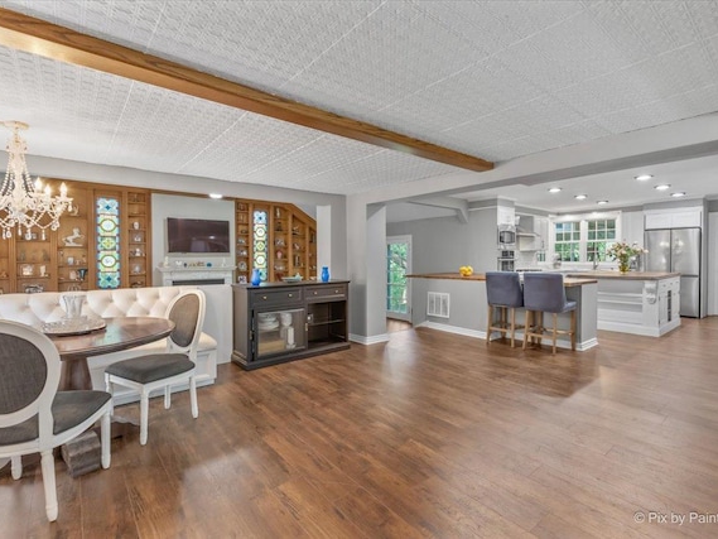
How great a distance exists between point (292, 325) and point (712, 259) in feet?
27.0

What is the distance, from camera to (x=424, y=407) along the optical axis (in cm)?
301

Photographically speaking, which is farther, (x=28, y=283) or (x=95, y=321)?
(x=28, y=283)

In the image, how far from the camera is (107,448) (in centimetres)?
213

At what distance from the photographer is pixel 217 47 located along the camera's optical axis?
1.65 meters

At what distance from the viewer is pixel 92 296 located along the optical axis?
323cm

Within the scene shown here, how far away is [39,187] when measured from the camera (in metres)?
3.38

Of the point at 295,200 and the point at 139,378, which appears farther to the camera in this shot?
the point at 295,200

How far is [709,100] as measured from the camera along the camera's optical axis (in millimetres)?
2252

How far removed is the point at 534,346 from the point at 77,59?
537cm

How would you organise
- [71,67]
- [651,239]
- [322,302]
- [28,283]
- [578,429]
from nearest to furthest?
[71,67] < [578,429] < [322,302] < [28,283] < [651,239]

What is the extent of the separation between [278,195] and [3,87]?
3019 millimetres

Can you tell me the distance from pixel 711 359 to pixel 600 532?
13.2 ft

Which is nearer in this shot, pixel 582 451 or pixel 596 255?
pixel 582 451

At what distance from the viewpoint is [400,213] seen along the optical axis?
7.63m

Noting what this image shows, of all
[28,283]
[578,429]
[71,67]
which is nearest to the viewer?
[71,67]

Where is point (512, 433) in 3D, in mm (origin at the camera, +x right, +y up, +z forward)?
(1051, -1124, 2567)

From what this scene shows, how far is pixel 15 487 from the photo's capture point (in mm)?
1917

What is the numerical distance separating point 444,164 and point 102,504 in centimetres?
355

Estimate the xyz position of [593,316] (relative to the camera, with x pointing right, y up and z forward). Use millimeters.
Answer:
(3147, -627, 5068)

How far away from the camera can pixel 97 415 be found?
6.35 feet

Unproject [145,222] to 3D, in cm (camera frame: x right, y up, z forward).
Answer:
(-402, 88, 682)

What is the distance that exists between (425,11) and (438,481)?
2227mm
